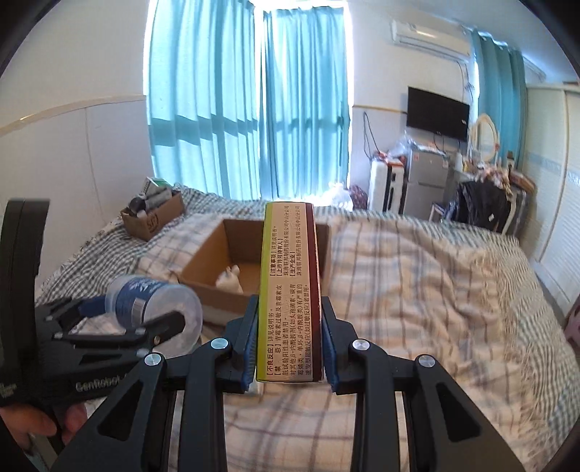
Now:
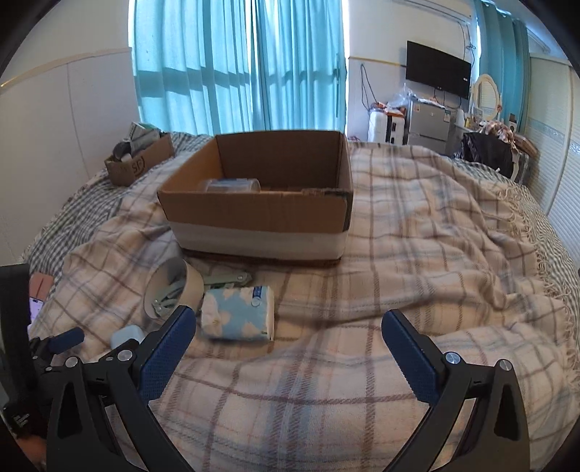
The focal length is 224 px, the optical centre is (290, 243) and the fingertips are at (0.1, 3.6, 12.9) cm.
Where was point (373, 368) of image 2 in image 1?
[323, 418]
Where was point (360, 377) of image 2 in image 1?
[314, 423]
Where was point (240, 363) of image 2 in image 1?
[238, 408]
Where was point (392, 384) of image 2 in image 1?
[333, 429]
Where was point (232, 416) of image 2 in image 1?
[231, 439]
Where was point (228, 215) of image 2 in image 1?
[234, 306]
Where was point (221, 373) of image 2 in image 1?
[226, 413]
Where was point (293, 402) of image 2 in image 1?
[269, 434]
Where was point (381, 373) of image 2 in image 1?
[328, 421]
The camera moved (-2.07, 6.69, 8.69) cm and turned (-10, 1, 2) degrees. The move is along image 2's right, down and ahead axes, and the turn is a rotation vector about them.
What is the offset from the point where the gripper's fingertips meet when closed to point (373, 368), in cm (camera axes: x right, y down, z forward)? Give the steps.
In image 1: (323, 418)
Lens distortion: noticeable, but triangulation still works here
Without the rotation = (323, 418) rotated by (10, -1, -2) degrees = (320, 361)
Shift in x = 320 - 373 = -53 px
Pixels from centre = 320 - 290 = 30 px
Depth = (focal length * move right - pixels from centre * move ahead) / shift = (224 * (-2.07) - 30 * 8.69) / (-53) = (-463.68 - 260.7) / (-53) = -724.38 / (-53) = 13.7 cm
Right of the camera ~ 6.1 cm
Down from the camera ~ 9.1 cm
From the fingertips = (right, down, depth) - fingertips = (6.1, 9.1, 13.7) - (0.1, 3.6, 12.9) = (6.0, 5.5, 0.8) cm
If I closed now, would that point be between the fingertips? no
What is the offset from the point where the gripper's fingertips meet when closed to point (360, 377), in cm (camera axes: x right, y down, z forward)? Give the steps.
In image 1: (314, 423)
Lens distortion: noticeable, but triangulation still works here
Without the rotation = (314, 423) rotated by (10, -1, -2) degrees = (313, 365)
Shift in x = 313 - 360 = -47 px
Pixels from centre = 313 - 290 = 23 px
Depth = (focal length * move right - pixels from centre * move ahead) / shift = (224 * (-2.07) - 23 * 8.69) / (-47) = (-463.68 - 199.87) / (-47) = -663.55 / (-47) = 14.1 cm
Right of the camera ~ 5.3 cm
Down from the camera ~ 10.1 cm
From the fingertips = (right, down, depth) - fingertips = (5.3, 10.1, 14.1) - (0.1, 3.6, 12.9) = (5.2, 6.5, 1.2) cm
If I closed now, would that point be between the fingertips? no
